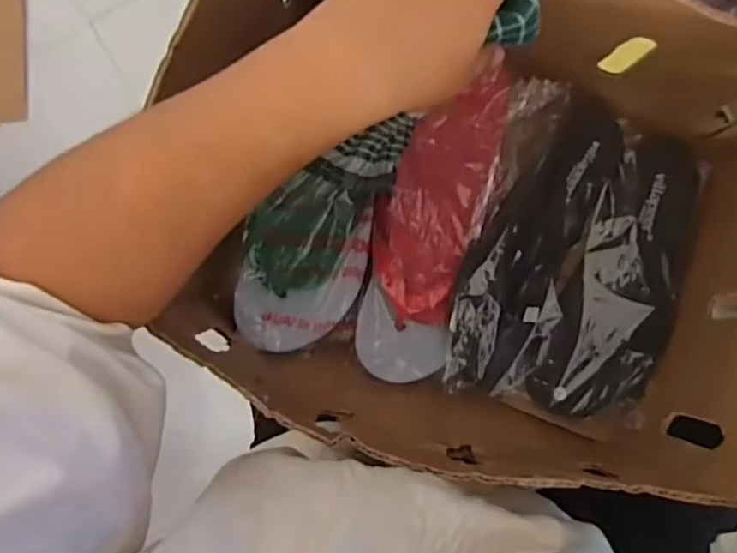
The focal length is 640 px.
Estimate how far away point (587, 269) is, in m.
0.47
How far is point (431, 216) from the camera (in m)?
0.49
